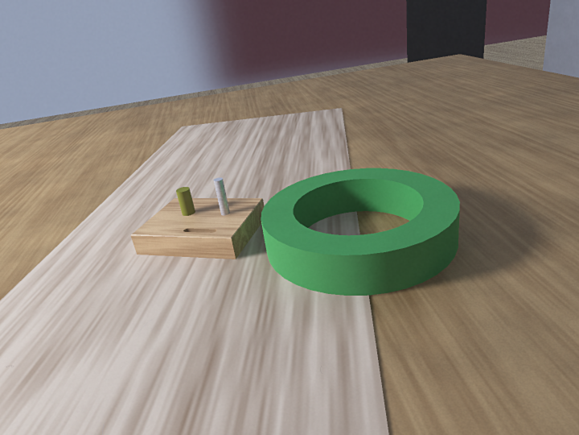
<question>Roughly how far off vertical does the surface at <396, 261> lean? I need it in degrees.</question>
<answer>0 deg</answer>
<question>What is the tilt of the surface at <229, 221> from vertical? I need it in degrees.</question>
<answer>90 deg</answer>
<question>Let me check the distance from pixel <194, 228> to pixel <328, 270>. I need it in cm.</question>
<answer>10 centimeters</answer>
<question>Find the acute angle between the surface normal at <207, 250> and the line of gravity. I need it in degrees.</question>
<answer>90 deg</answer>
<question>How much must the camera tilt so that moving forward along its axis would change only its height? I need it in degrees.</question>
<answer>64 deg</answer>
